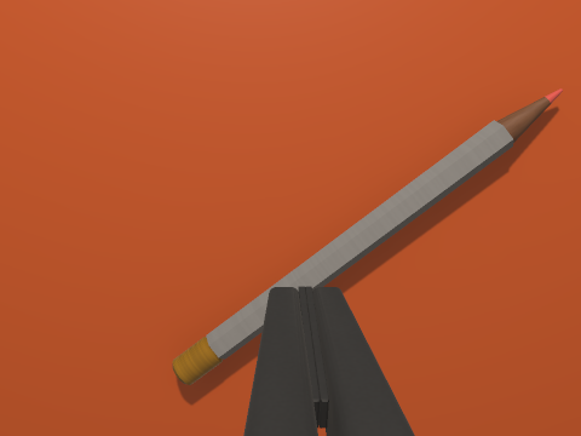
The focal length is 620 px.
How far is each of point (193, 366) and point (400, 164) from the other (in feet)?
0.287

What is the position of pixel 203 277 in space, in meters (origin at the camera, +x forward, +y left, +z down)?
(0.192, 0.027, 0.019)

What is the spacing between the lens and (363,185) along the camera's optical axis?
18.9 centimetres

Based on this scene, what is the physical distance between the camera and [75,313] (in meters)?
0.194

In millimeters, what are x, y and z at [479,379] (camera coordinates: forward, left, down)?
(195, -59, 50)

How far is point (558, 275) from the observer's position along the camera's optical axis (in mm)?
192

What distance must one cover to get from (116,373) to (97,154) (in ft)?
0.230

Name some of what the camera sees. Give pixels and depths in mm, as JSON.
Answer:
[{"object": "pencil", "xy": [364, 235], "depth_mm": 182}]

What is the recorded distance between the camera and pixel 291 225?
190 mm

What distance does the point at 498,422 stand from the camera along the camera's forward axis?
0.643 feet

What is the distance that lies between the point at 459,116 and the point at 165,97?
89 millimetres

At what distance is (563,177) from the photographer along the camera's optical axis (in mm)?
189

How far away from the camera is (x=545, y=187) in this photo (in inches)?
7.44

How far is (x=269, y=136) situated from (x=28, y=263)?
86 mm

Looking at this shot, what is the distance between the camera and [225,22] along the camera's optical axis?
0.185 metres
